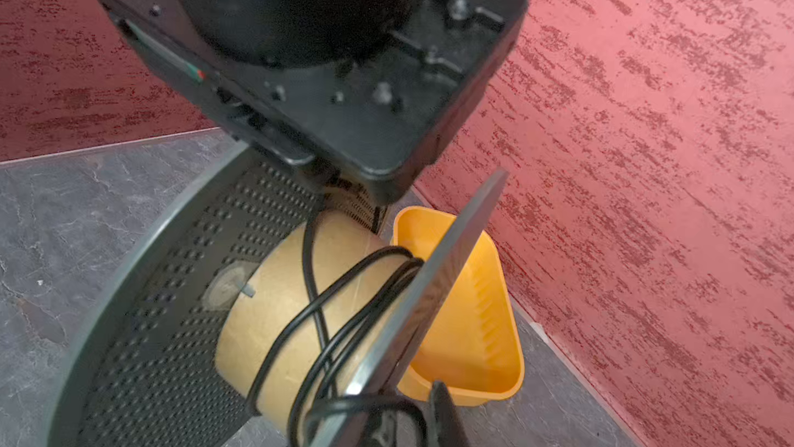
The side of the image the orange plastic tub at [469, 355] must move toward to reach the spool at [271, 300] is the left.
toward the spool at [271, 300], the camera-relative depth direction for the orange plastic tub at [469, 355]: closer
